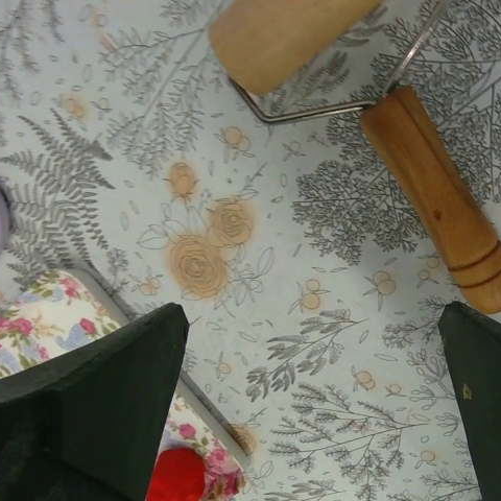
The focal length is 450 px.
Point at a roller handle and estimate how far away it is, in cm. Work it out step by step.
Position in the image: (398, 127)
Edge pixels: (420, 218), (468, 188)
Apparent size = √((468 − 420)² + (218 − 188)²) = 57 px
True size ≈ 2.5 cm
Distance = focal length × true size ÷ apparent size = 450 × 2.5 ÷ 57 = 19.7 cm
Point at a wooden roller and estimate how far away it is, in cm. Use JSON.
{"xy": [269, 36], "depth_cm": 18.9}
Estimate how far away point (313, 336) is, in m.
0.286
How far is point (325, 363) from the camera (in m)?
0.291
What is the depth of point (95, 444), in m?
0.090
